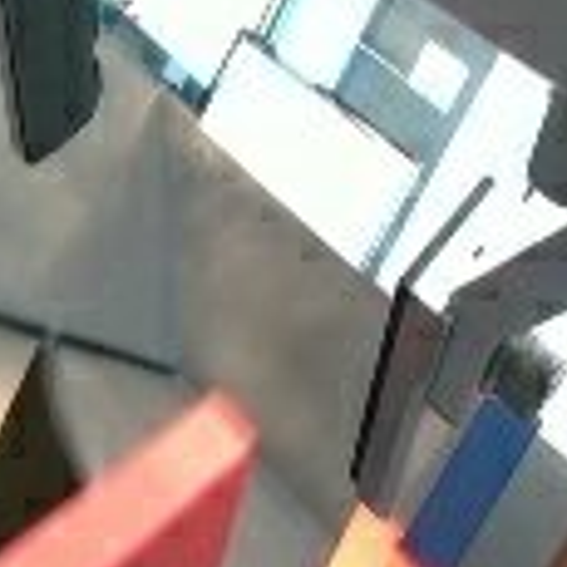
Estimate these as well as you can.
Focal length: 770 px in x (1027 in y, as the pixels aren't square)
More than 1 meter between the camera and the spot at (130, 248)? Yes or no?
no
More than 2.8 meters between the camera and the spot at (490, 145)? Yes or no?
yes
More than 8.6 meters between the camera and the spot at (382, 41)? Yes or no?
no
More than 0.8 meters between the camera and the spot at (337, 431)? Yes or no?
no
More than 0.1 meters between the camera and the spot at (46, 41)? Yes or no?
yes
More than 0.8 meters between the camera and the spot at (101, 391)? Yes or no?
no
